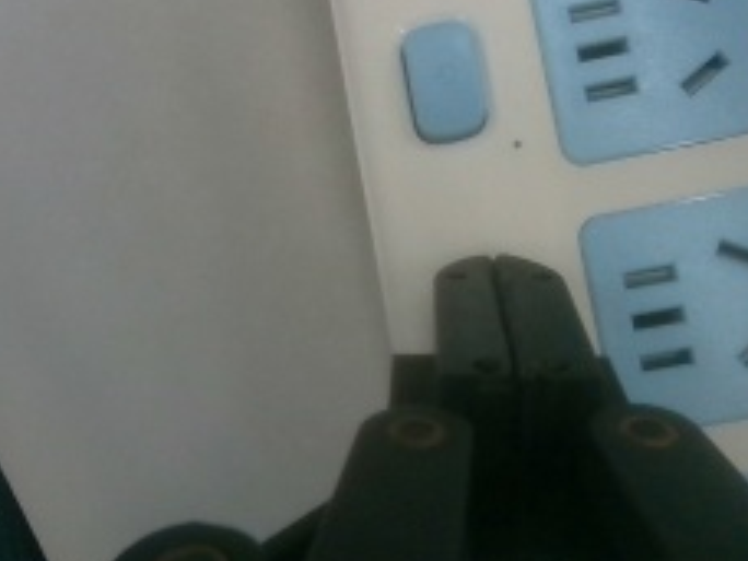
how long is the thing, the blue button seen at column 444, row 80
Roughly is fine. Reply in plain English.

I'd put the blue button seen at column 444, row 80 at 2 cm.

teleop here, will the blue button seen at column 444, row 80 fit between the pads at 3 cm open?

Yes.

Checking: how far is the blue button seen at column 444, row 80 from my camera right now? Roughly is fine. Reply in plain English.

It's about 11 cm away.

